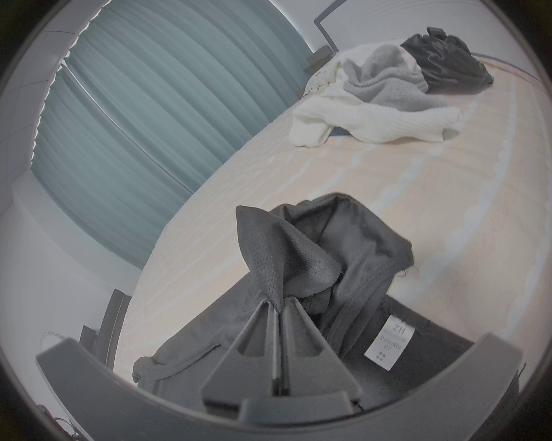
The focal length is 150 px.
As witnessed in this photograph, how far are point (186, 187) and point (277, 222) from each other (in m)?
1.545

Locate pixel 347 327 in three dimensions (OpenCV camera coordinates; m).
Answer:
(0.047, 0.071, 0.082)

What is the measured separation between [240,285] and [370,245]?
14.7 cm

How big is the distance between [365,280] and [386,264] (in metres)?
0.018

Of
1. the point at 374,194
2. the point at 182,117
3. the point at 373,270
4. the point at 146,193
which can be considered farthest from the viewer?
the point at 146,193

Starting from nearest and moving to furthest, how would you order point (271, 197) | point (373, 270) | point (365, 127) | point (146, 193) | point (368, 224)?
1. point (373, 270)
2. point (368, 224)
3. point (365, 127)
4. point (271, 197)
5. point (146, 193)

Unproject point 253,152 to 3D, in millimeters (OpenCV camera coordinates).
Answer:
(-92, -280, 586)

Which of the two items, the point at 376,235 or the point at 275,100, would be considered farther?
the point at 275,100

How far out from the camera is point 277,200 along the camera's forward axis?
0.799ft

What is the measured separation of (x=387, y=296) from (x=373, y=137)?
0.199 meters

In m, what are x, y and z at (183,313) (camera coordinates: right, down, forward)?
(-0.167, 0.168, 0.219)

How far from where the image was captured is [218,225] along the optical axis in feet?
1.119

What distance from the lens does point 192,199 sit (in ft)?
3.076

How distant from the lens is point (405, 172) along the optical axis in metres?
0.125

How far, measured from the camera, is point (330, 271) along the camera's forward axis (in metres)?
0.098

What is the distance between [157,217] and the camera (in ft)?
4.654

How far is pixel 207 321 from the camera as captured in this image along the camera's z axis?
6.38 inches

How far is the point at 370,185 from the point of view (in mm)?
147

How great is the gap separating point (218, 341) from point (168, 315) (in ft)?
0.683

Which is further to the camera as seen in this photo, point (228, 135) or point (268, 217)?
point (228, 135)

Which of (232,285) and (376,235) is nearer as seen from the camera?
(376,235)

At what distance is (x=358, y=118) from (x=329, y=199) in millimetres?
152

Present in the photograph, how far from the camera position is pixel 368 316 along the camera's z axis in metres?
0.081
